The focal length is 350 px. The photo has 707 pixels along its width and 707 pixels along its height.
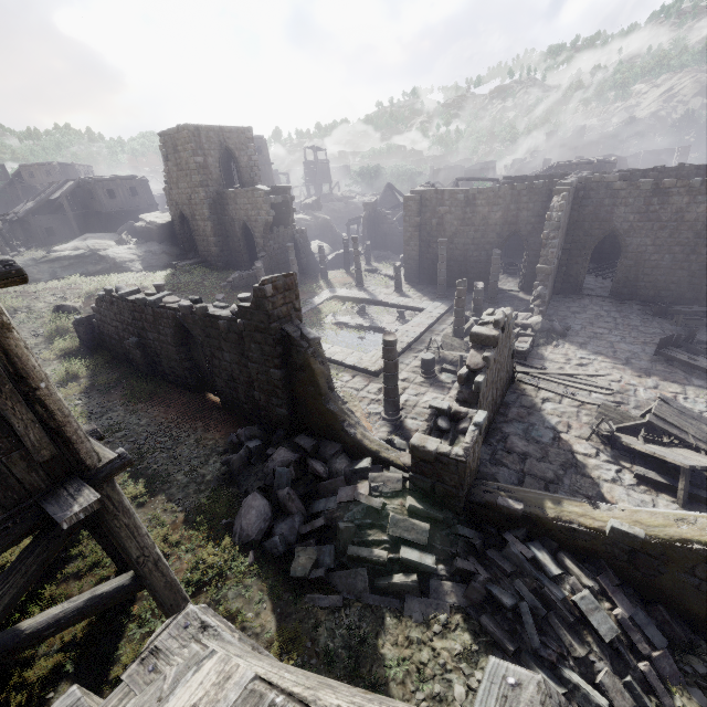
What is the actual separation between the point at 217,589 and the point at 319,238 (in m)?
40.0

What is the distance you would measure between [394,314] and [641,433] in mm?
14927

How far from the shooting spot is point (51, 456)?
4480 millimetres

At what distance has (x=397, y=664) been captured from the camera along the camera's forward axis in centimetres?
636

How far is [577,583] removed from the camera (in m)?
6.88

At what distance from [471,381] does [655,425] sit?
6.19m

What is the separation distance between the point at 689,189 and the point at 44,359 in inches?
1335

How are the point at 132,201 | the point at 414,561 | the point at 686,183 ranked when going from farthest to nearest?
1. the point at 132,201
2. the point at 686,183
3. the point at 414,561

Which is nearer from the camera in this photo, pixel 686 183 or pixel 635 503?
pixel 635 503

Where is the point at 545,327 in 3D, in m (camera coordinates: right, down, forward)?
(9.67, -1.31, 17.83)

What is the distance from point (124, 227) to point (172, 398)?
91.8 feet

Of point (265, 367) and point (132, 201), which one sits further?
point (132, 201)

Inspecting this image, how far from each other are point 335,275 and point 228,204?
10.3 meters

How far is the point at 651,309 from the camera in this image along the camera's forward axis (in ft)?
63.4

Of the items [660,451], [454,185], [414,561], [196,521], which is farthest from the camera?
[454,185]

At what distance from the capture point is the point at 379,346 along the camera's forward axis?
59.1 feet

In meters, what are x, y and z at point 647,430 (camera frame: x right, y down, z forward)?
(9.09, 2.37, 10.91)

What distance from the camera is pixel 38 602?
701 cm

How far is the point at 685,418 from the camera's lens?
1086 cm

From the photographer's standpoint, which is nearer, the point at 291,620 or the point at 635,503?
the point at 291,620

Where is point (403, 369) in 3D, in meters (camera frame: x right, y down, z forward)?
(2.33, 0.74, 16.41)

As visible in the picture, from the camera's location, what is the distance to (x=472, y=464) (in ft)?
27.2

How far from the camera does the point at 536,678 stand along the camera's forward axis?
93 cm
